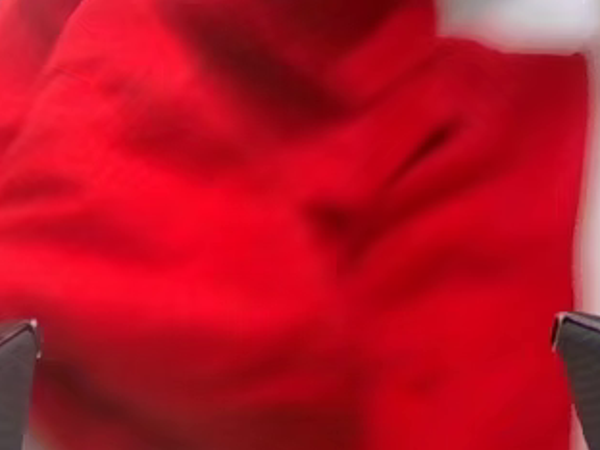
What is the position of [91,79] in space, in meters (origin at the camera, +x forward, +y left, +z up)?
(0.158, 0.044, 0.031)

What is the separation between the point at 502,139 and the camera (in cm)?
21.1

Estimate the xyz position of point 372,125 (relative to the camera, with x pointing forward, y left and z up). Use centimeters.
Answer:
(19.8, -1.8, 2.5)

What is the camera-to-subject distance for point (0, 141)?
8.04 inches

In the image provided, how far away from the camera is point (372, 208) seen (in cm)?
18.5

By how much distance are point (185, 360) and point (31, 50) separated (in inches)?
5.58

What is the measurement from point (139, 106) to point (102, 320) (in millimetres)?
53

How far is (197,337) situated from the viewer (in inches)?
4.65

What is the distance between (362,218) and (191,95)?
0.166 feet

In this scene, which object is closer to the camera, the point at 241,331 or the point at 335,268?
the point at 241,331

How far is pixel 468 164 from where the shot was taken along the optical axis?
202mm

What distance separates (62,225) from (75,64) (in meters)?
0.044

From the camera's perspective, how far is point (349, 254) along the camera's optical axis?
0.184m

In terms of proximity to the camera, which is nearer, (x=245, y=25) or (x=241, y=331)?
(x=241, y=331)

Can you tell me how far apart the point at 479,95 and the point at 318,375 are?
0.385ft

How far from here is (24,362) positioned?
0.090 metres

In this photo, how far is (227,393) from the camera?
0.393 ft

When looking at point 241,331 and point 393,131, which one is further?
point 393,131

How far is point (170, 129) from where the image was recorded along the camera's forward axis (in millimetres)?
156

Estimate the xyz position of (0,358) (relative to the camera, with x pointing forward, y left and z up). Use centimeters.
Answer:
(8.2, 3.4, -1.5)

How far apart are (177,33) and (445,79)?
80 millimetres
